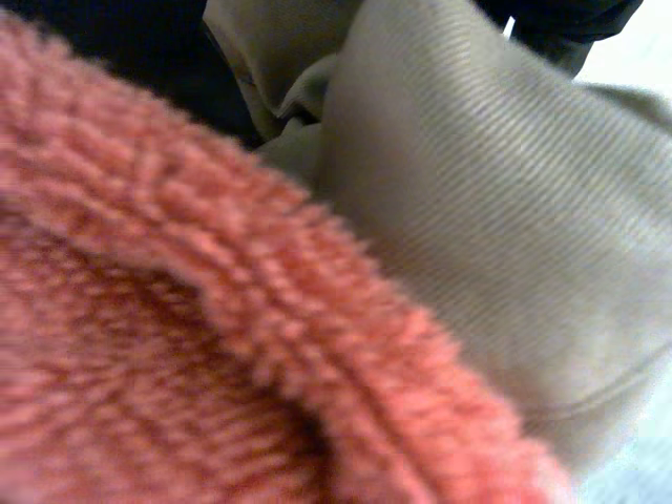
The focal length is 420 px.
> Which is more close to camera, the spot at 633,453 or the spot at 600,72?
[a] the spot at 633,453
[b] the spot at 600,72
a
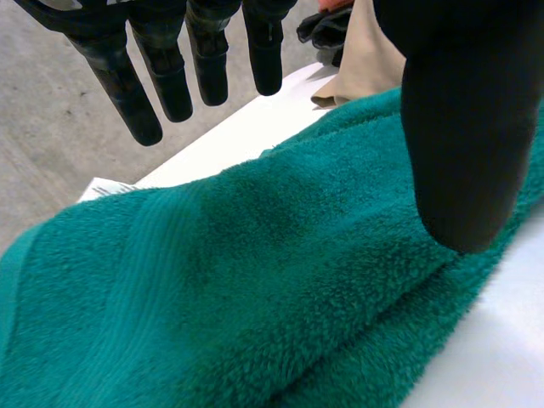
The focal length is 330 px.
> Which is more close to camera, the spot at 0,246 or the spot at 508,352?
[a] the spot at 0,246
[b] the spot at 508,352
b
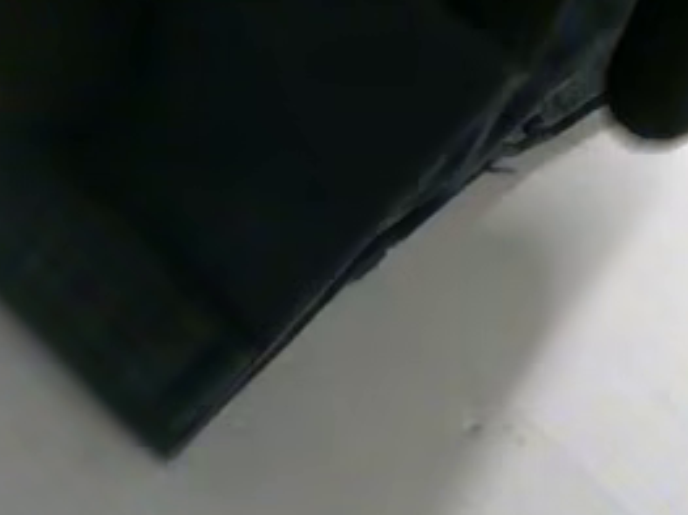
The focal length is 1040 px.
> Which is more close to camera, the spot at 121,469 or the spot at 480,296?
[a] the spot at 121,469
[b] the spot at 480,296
a
